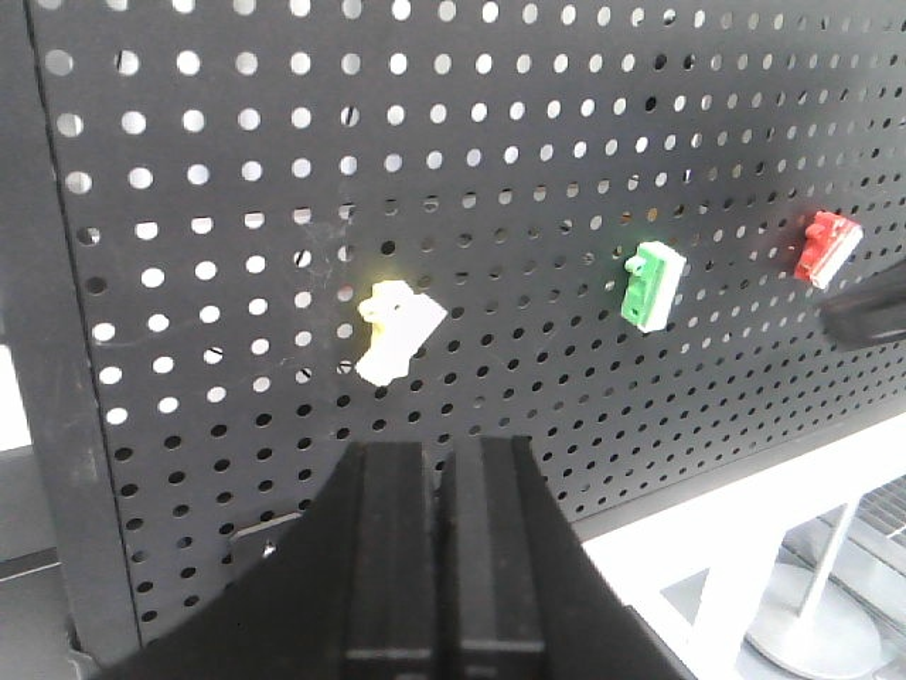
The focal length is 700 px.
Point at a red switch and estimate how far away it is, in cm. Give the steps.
Location: (831, 234)
Edge pixels: (805, 279), (844, 218)
Apparent size = sqrt((844 - 805)^2 + (279 - 218)^2) = 72 px
True size: about 3.6 cm
Distance = focal length * true size / apparent size = 700 * 3.6 / 72 = 35.0 cm
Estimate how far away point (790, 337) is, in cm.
41.6
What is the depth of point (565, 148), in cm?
27.3
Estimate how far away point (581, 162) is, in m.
0.280
